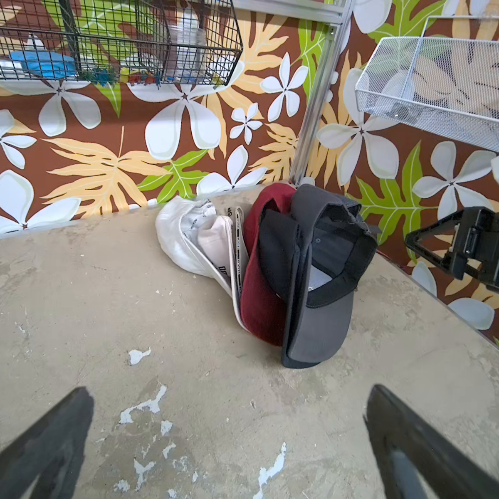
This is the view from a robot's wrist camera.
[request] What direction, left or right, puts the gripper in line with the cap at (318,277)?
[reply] right
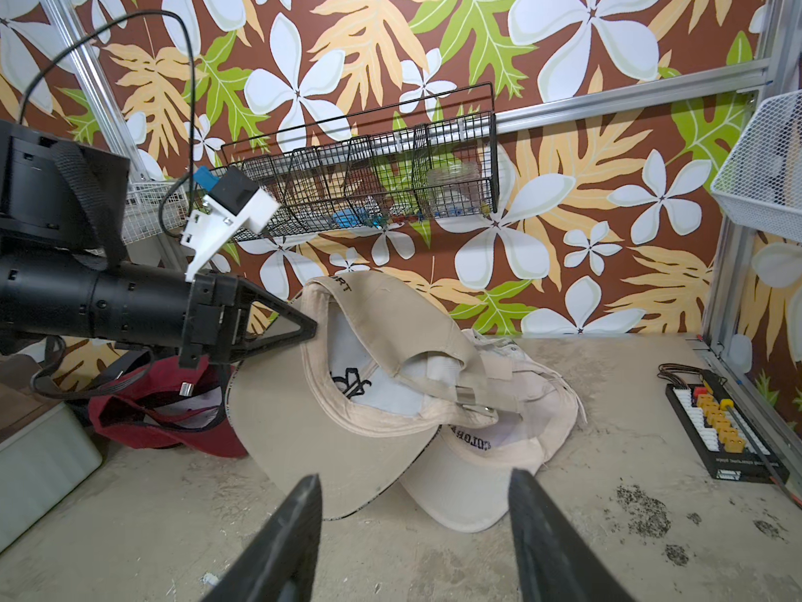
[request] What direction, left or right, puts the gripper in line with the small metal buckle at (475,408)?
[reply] right
